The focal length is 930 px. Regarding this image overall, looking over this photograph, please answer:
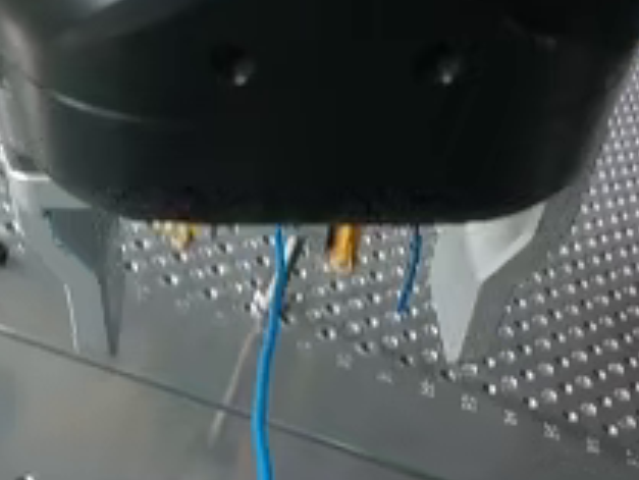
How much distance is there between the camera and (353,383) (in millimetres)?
423

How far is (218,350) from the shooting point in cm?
41.1

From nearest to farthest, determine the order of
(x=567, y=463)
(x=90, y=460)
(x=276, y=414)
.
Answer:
(x=90, y=460) → (x=276, y=414) → (x=567, y=463)

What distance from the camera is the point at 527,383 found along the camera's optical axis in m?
0.464

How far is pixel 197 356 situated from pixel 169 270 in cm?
5.7

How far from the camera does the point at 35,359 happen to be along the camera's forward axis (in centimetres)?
36.8

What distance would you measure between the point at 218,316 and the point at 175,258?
42 mm

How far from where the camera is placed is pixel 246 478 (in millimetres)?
357

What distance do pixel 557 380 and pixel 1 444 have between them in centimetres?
27.5

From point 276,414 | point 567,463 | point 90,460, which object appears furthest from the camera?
point 567,463

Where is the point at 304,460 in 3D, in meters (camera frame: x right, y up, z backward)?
(-0.006, -0.090, -0.376)

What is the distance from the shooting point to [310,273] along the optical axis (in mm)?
479

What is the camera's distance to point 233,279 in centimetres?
45.4

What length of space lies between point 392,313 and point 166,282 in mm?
117

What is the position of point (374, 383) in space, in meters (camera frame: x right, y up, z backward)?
(0.025, -0.066, -0.428)

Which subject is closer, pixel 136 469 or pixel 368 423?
pixel 136 469

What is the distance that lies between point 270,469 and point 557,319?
219 millimetres

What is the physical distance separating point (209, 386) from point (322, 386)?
5.4 cm

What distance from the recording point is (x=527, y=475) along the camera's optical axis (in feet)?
1.354

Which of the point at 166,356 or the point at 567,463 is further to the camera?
the point at 567,463

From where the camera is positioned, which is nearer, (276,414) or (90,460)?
(90,460)

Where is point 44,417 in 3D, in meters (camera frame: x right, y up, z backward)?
(-0.106, -0.068, -0.347)

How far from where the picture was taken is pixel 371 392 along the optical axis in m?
0.422
